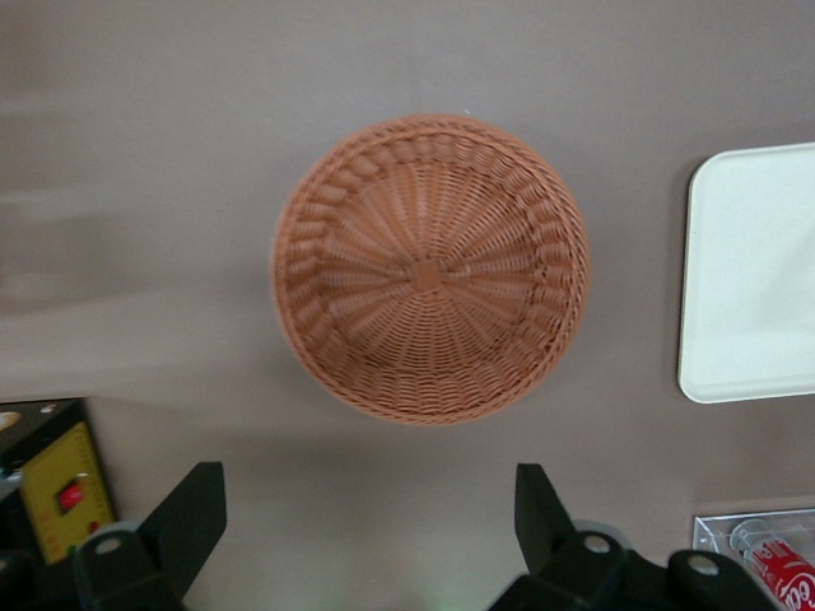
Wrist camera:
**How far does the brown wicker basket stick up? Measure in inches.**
Its top is 2 inches up.

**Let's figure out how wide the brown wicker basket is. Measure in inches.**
Best guess: 11 inches.

